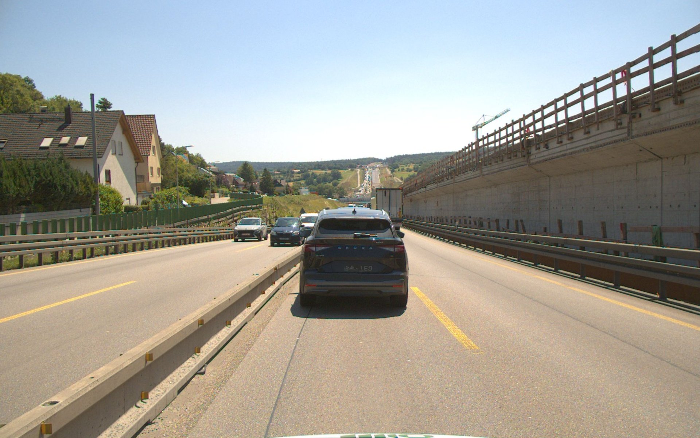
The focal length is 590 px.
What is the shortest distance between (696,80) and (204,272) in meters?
13.7

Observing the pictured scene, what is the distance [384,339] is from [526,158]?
22980mm

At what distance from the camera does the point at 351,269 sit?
8.95 metres

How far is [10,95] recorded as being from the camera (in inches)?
2841

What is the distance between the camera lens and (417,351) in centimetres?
667

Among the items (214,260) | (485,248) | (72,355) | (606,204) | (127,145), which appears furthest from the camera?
(127,145)

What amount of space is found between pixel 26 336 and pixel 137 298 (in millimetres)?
3341

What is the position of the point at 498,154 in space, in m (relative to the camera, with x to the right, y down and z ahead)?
(8.18, -3.31, 33.73)

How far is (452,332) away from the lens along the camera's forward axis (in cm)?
779

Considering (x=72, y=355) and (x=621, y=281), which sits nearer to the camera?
(x=72, y=355)

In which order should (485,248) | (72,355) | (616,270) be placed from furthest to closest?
(485,248) > (616,270) > (72,355)

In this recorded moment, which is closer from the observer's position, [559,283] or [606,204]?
[559,283]

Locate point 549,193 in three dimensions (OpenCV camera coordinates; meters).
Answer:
(9.33, -1.00, 28.30)

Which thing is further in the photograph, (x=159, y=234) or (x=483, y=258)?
(x=159, y=234)

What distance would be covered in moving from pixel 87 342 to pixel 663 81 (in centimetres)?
1545

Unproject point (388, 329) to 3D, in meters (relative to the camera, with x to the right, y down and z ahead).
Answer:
(0.44, 1.47, 8.01)

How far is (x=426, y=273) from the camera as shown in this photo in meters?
16.1

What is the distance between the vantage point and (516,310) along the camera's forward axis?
954cm

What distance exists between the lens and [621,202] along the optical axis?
2108 cm

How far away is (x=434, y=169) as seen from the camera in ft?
193

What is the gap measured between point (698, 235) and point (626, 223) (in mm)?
6872

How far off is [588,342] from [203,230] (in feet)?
109

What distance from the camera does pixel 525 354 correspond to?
661cm
